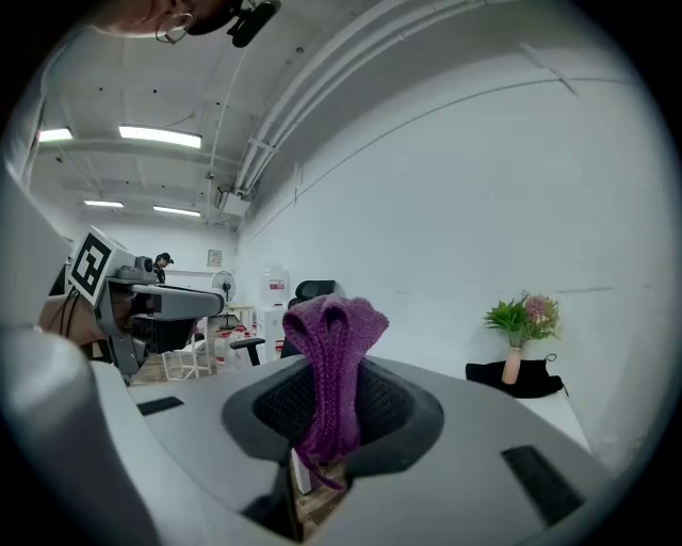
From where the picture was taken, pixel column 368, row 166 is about 104 centimeters away.
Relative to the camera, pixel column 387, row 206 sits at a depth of 92 centimeters.
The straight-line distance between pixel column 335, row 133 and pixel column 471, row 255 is 170 centimeters.
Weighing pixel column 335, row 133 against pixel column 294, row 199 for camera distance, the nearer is pixel column 335, row 133.
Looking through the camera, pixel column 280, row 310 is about 165 centimeters away.
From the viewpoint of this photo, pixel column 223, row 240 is 436 centimeters away.
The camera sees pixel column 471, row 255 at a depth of 58 centimeters.
